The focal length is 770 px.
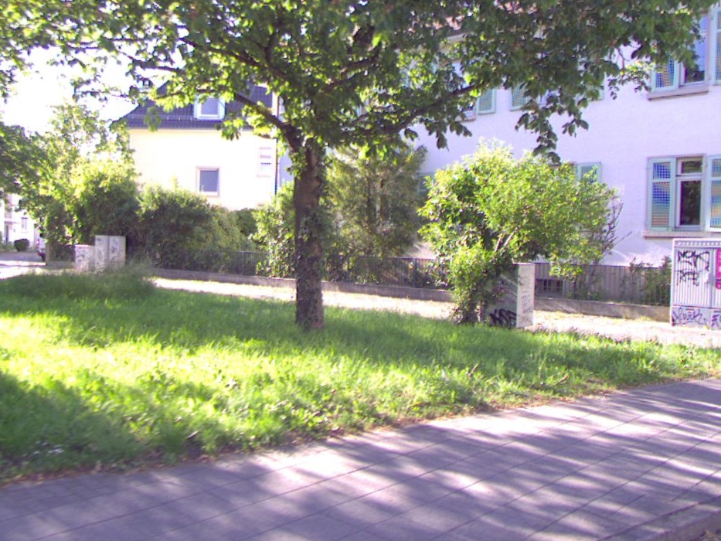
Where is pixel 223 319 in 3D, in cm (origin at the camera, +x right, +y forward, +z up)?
(-220, 1217, -75)

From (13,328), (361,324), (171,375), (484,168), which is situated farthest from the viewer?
(484,168)

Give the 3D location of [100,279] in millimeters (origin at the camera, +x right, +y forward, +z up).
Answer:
(-5622, 16069, -184)

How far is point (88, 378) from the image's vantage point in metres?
6.53

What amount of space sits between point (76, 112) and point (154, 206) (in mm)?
11653

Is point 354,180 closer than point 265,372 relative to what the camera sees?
No

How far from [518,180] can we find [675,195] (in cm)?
871

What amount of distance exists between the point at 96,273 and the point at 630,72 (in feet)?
46.5

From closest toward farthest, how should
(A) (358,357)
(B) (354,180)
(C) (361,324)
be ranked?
(A) (358,357) → (C) (361,324) → (B) (354,180)

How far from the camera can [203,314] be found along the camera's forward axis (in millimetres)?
12622

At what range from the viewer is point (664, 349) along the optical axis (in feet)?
34.5

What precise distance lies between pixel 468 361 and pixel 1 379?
5.01m

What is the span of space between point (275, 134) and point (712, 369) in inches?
270

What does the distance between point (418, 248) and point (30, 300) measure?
13.4 meters

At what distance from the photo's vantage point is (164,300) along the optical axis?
15.5 m

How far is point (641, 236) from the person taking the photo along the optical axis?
66.5 ft

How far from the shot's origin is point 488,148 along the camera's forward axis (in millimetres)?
18909

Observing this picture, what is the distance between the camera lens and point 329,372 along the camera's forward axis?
696 centimetres

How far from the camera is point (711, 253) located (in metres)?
14.8

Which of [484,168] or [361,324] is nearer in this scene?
[361,324]

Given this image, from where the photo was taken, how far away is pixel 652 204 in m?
20.1

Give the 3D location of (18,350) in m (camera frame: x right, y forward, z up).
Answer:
(-3.68, 7.91, -0.83)

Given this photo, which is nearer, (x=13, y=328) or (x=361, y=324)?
(x=13, y=328)
